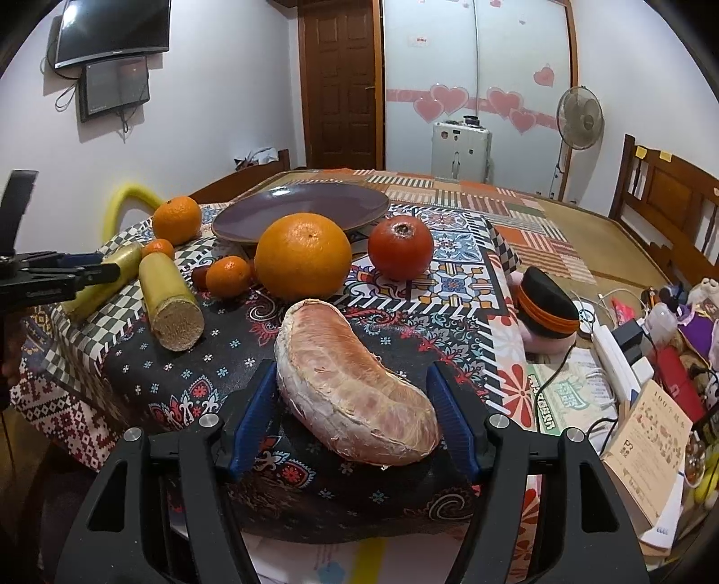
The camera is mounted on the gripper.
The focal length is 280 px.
Prompt: If the items were numbered upward starting from the bottom of the picture, which of the peeled pomelo segment or the red fruit near (401, 247) gets the larger number?
Response: the red fruit

Prompt: In image coordinates where y increases downward, which object has the smaller y value: the peeled pomelo segment or the red fruit near (401, 247)?
Response: the red fruit

